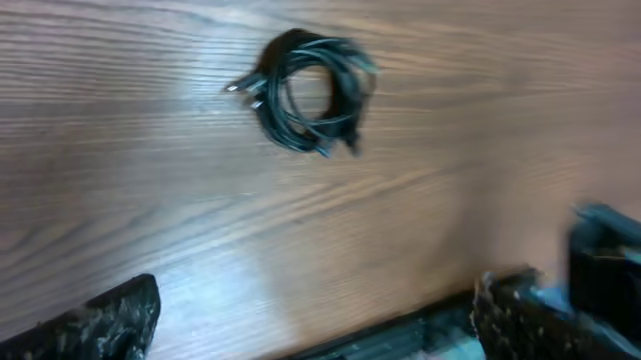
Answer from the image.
- farther target (the surface at (169, 339), the surface at (517, 340)): The surface at (169, 339).
- direct distance the surface at (552, 242)–the surface at (193, 195): 59.8 centimetres.
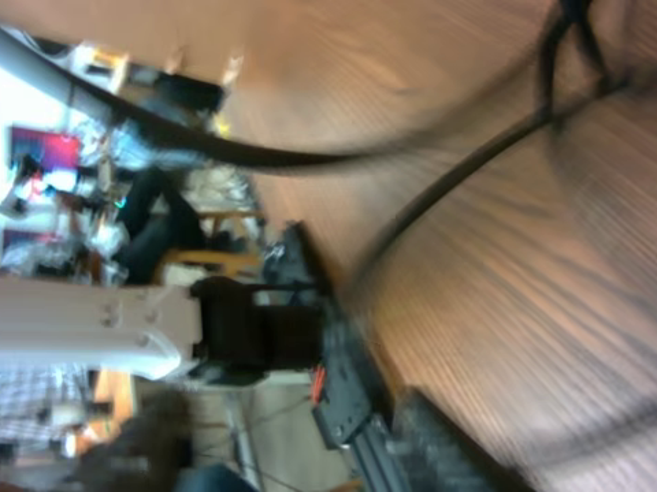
- farther target (the surface at (345, 82), the surface at (596, 308)): The surface at (345, 82).
- direct distance the surface at (461, 328)–the surface at (596, 308): 9.5 centimetres.
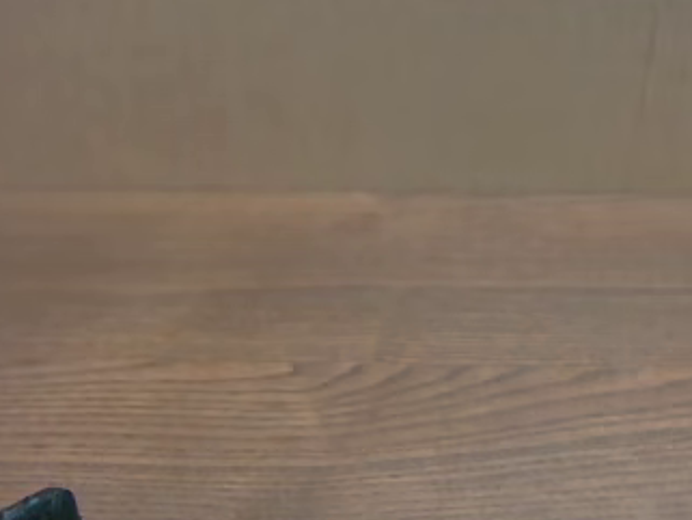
- farther target (the surface at (393, 510), the surface at (132, 335)): The surface at (132, 335).
- direct distance the surface at (121, 260)–the surface at (132, 335): 10.7 centimetres.
